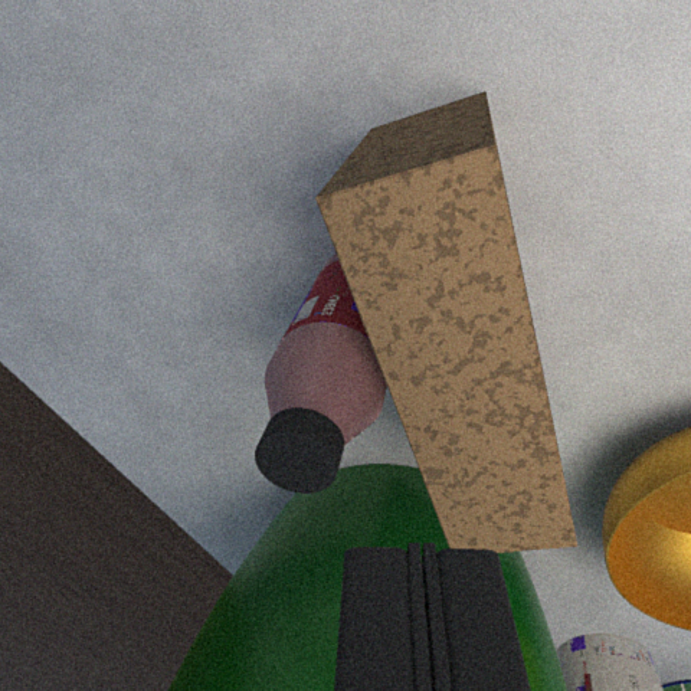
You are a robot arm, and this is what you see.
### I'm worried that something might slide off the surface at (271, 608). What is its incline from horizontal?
85 degrees

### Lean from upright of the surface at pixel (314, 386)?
25 degrees

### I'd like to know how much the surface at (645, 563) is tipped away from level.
60 degrees

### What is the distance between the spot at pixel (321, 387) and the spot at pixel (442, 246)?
7.0 centimetres

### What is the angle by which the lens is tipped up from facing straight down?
35 degrees

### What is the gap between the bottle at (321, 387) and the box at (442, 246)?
0.7 centimetres

